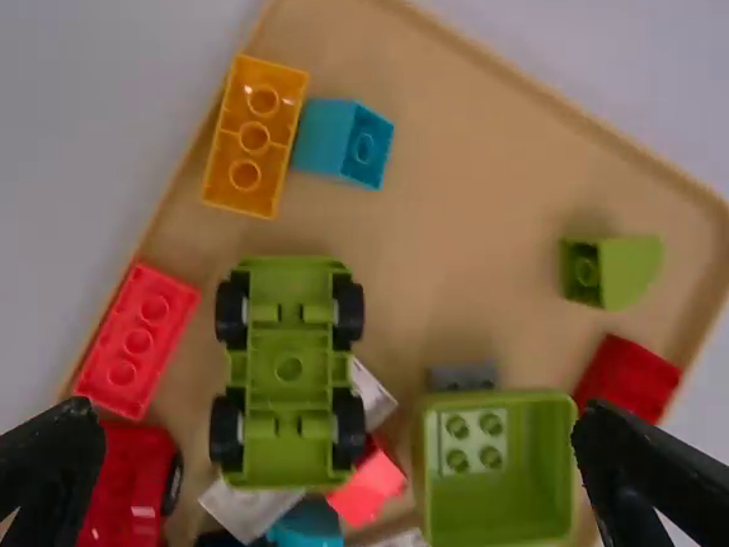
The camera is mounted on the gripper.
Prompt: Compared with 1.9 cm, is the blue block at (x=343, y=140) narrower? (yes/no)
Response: no

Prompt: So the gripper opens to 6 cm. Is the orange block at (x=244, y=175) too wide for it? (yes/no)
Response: no

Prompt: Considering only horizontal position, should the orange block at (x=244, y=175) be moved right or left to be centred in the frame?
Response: right

